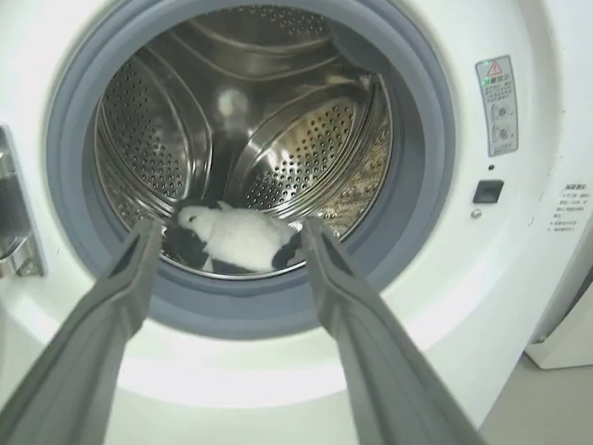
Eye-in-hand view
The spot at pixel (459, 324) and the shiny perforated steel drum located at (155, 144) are 54.6 cm apart.
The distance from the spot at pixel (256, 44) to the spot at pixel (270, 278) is 40.2 cm.
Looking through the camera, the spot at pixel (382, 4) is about 24.7 cm away.
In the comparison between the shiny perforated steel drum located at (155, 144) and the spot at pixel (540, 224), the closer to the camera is the spot at pixel (540, 224).
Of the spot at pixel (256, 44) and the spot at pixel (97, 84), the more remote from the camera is the spot at pixel (256, 44).
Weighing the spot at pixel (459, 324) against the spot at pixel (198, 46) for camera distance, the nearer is the spot at pixel (459, 324).
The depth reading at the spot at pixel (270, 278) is 44.3 cm.
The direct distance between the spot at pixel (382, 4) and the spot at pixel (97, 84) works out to 20.8 cm.
